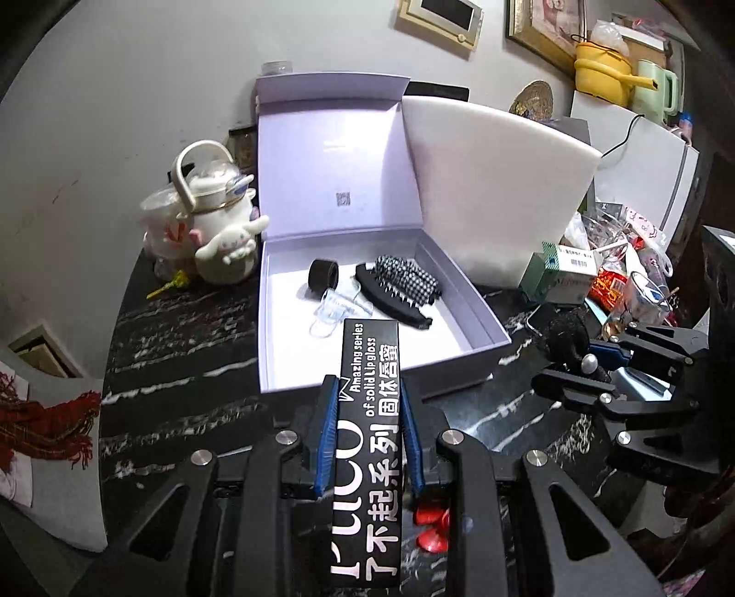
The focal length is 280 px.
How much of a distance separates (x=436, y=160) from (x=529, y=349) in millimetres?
275

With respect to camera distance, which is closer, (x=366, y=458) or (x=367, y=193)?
(x=366, y=458)

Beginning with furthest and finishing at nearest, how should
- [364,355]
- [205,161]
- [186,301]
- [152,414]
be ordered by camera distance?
[205,161]
[186,301]
[152,414]
[364,355]

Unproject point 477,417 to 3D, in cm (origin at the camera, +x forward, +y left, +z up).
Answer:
(24.1, -10.7, -10.2)

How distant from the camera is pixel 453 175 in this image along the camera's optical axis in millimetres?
328

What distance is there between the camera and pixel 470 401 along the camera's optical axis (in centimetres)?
25.5

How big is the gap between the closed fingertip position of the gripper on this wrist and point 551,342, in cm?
10.9

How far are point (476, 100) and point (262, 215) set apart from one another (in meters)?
0.663

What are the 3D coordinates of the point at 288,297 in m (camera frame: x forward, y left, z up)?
(0.345, 0.098, 0.017)

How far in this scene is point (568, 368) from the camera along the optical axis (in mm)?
132

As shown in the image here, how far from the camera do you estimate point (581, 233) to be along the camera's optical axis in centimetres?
34.5

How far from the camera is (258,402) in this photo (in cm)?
24.3

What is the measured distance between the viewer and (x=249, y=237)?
313 mm

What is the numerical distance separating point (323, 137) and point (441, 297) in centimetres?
27.9

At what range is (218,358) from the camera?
27.4 centimetres

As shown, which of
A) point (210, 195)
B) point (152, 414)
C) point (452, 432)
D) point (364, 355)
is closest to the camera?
point (452, 432)

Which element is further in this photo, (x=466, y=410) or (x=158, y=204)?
(x=158, y=204)

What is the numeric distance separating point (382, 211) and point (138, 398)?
0.386 meters

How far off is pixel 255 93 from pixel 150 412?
54.8 cm

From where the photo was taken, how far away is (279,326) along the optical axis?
12.19 inches

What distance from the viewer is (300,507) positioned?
17.7 centimetres

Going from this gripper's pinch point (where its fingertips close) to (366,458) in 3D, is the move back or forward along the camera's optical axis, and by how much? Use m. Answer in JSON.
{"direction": "back", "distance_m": 0.037}

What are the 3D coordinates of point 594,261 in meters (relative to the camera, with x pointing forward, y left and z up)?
(0.324, -0.351, 0.077)

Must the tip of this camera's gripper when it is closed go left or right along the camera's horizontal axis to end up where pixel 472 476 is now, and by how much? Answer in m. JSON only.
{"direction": "right", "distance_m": 0.028}

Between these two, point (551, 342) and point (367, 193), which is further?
point (367, 193)

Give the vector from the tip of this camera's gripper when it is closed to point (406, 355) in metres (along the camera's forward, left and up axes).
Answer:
(0.161, -0.043, -0.012)

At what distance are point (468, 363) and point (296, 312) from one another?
200mm
